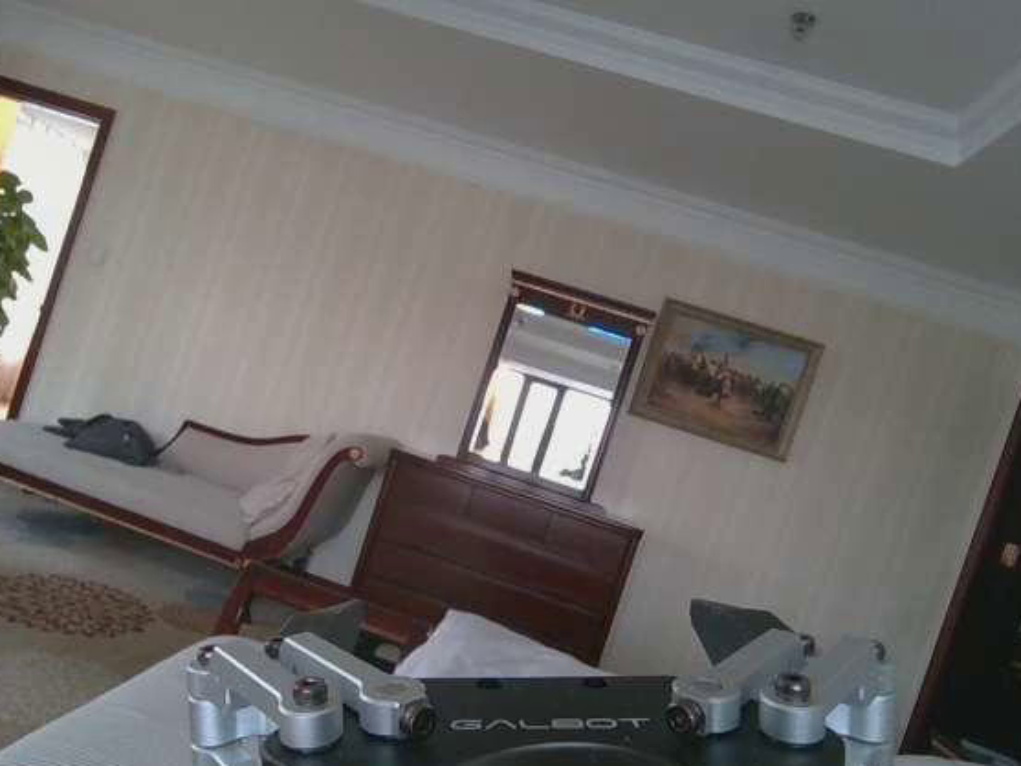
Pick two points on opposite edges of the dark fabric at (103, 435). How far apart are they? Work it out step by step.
Physical span ≈ 46.0 cm
Endpoints: (59, 423), (154, 449)
Apparent span = √((154 − 59)² + (449 − 423)²) = 98 px
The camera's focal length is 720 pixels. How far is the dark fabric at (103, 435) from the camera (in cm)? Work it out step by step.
Depth = focal length × physical span / apparent span = 720 × 46.0 / 98 = 338.0 cm
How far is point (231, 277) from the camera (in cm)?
358.4
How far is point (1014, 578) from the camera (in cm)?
308.7
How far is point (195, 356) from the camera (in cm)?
359.3
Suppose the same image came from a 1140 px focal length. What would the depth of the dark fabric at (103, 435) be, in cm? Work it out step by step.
Depth = focal length × physical span / apparent span = 1140 × 46.0 / 98 = 535.1 cm
